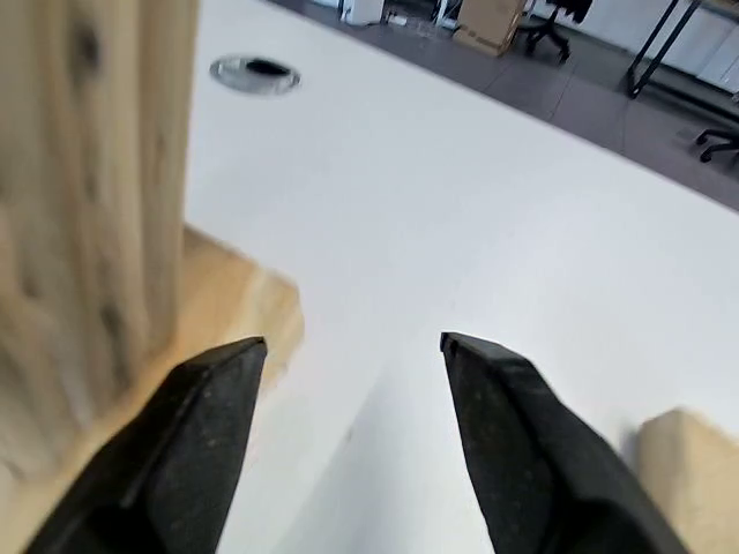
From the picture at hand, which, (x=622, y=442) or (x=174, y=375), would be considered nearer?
(x=174, y=375)

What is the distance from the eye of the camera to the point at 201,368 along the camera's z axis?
7.0 cm

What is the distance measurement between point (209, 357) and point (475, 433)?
61 mm

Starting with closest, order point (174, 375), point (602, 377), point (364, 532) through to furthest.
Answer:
point (174, 375), point (364, 532), point (602, 377)

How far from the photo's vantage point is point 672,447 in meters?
0.137

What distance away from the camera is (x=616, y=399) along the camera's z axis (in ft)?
0.548

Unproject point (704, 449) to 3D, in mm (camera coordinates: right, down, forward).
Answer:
(132, 56, 133)

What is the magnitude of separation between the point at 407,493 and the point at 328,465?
0.030 m

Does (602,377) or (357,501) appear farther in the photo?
(602,377)

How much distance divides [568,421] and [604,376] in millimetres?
143

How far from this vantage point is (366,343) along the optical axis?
0.522ft

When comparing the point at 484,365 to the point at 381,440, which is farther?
the point at 381,440

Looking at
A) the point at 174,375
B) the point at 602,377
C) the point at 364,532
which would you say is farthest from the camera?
the point at 602,377

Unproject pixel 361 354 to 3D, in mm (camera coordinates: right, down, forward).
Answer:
(-1, 22, 155)

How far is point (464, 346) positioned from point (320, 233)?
0.137 m

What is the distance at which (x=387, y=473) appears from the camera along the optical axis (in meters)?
0.128

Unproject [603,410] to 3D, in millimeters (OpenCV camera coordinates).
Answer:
(111, 48, 162)

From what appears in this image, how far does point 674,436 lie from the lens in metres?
0.139

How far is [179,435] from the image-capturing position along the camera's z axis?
2.32 inches

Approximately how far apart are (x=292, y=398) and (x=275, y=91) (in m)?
0.273

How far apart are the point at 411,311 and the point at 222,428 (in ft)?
0.394

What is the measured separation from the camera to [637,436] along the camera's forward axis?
0.156 metres

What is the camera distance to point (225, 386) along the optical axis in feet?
0.241
